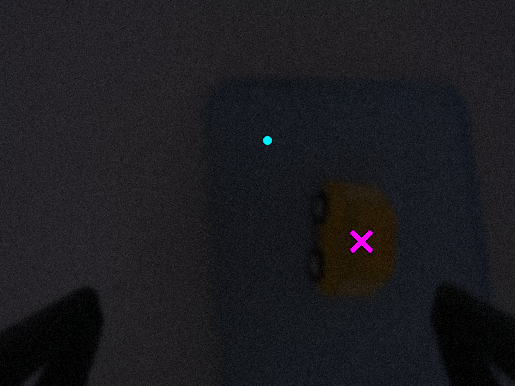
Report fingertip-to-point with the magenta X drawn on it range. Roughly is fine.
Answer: ~0.17 meters
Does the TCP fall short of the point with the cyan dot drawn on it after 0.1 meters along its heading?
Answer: yes
